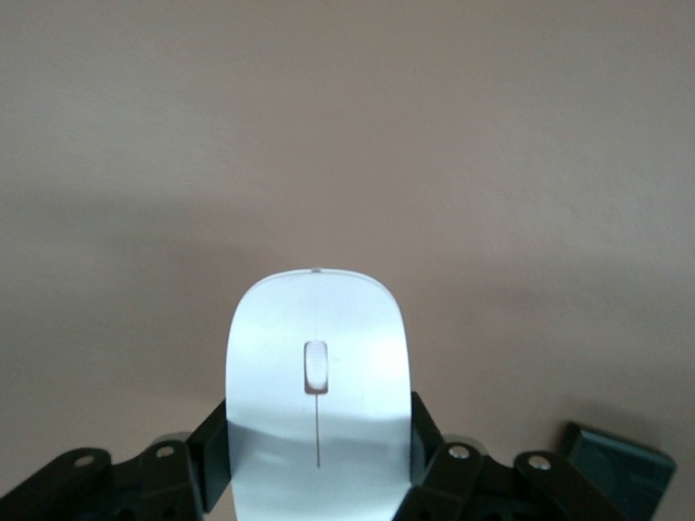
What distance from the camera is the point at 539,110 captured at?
0.270m

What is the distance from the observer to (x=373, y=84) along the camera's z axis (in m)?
0.272

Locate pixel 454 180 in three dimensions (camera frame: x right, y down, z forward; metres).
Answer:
(0.068, -0.056, 0.278)

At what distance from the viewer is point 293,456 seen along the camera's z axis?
0.126m

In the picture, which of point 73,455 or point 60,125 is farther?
point 60,125

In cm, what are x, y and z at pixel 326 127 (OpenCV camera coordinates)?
(-1.6, -9.1, 27.7)

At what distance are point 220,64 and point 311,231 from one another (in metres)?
0.124

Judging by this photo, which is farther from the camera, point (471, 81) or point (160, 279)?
point (160, 279)

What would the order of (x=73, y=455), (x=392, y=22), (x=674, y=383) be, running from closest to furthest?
1. (x=73, y=455)
2. (x=392, y=22)
3. (x=674, y=383)

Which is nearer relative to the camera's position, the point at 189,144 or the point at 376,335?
the point at 376,335

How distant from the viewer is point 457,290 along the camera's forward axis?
0.944ft

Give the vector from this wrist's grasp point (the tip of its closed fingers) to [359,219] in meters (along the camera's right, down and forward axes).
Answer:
(0.016, -0.093, 0.120)

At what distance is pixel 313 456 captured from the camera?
0.412ft

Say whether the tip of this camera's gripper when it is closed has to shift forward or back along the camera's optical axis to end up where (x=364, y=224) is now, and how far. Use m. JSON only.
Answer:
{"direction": "forward", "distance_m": 0.120}

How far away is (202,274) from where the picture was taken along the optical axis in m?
0.294

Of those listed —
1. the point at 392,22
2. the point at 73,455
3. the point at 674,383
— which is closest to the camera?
the point at 73,455

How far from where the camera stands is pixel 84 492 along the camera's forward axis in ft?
0.323

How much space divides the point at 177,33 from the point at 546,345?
0.325 meters

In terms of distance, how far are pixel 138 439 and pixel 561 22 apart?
1.346 feet

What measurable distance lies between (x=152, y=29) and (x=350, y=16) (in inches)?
5.10

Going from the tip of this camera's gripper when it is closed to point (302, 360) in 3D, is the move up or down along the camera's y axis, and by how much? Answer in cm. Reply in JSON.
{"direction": "up", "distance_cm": 3.4}

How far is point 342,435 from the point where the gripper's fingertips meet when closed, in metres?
0.042

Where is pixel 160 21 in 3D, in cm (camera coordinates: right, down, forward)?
(-12.4, -15.9, 27.2)

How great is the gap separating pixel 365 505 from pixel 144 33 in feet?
0.992

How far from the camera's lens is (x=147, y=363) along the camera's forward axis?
0.304 m

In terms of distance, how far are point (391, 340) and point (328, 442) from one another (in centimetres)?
3.6

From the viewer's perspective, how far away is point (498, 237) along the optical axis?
0.282 m
